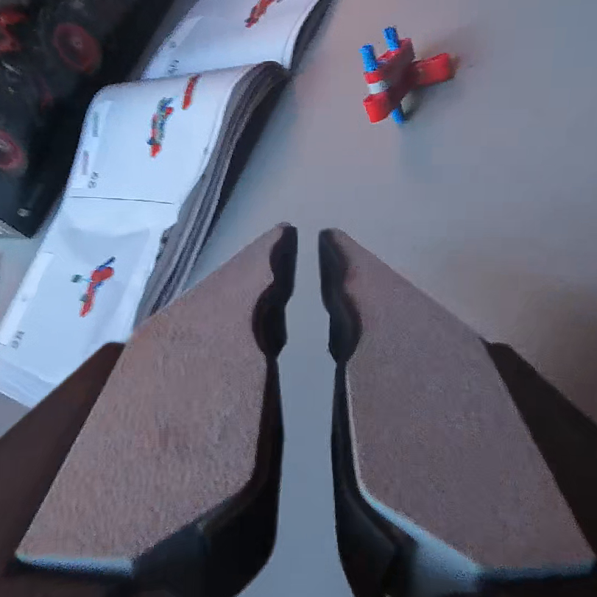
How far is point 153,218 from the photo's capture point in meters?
0.281

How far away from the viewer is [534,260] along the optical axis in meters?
0.173

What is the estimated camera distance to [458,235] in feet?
0.630

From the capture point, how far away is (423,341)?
9.6cm

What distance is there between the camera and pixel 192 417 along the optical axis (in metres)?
0.083

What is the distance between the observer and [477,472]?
0.074m

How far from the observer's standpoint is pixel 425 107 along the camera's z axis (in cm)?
22.9

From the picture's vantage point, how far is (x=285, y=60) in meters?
0.294

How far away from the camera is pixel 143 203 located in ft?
0.948
